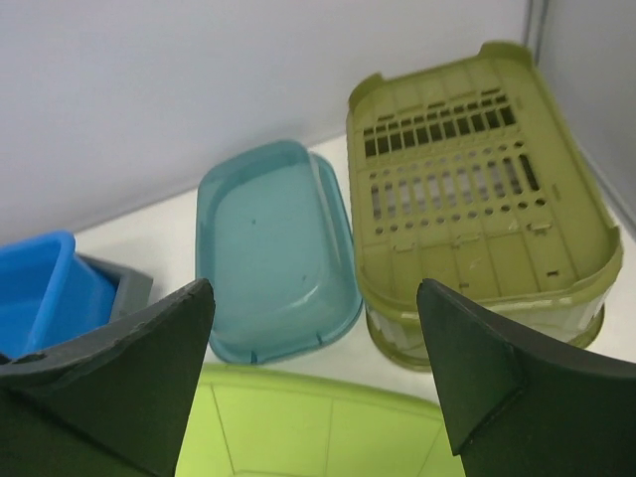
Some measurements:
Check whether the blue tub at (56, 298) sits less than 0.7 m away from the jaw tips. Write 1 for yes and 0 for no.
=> 1
